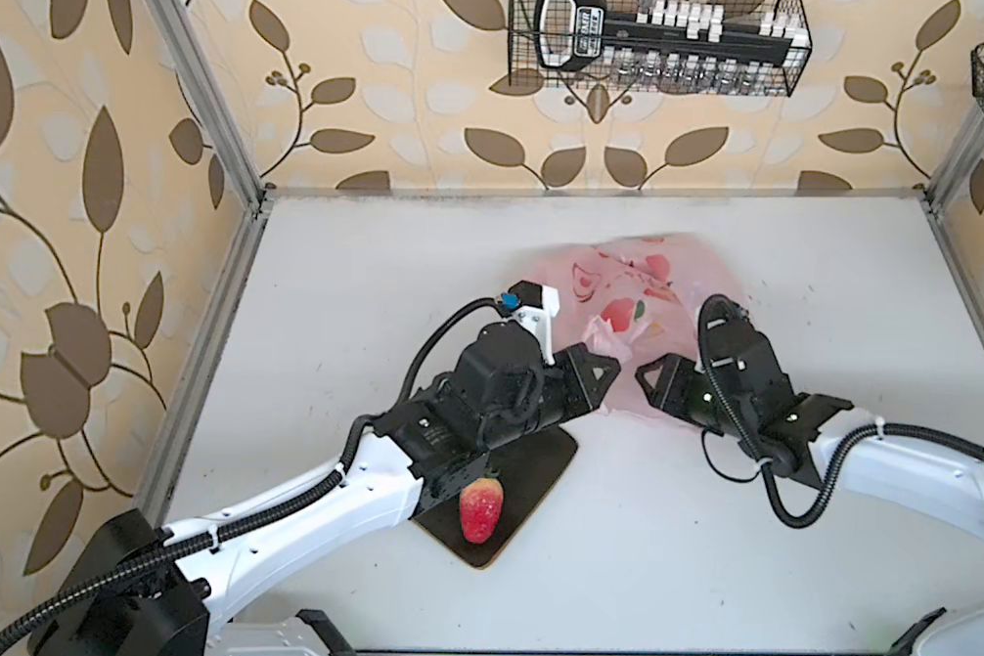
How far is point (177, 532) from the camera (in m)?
0.453
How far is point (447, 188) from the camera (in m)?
1.264
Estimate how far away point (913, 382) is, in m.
1.003
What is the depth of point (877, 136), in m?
1.176
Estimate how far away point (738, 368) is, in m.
0.685
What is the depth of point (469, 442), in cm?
61.9
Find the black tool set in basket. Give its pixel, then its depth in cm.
(575, 28), 86.0 cm
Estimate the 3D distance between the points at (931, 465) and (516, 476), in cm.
49.3
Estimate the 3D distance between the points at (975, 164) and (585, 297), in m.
0.711
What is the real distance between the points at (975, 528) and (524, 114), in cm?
84.1
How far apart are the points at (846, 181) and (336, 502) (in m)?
1.043
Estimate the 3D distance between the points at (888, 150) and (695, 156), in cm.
31.5
